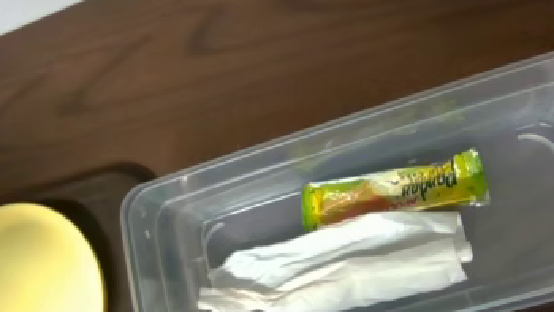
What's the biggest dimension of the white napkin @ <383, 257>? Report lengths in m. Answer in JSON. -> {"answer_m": 0.196}
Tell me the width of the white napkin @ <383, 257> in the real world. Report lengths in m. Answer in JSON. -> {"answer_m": 0.062}
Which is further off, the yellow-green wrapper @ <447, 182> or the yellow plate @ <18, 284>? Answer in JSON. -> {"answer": "yellow plate"}
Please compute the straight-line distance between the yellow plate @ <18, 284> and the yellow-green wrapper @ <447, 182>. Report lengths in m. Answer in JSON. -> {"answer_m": 0.382}
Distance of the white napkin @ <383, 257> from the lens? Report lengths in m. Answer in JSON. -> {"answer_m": 0.359}
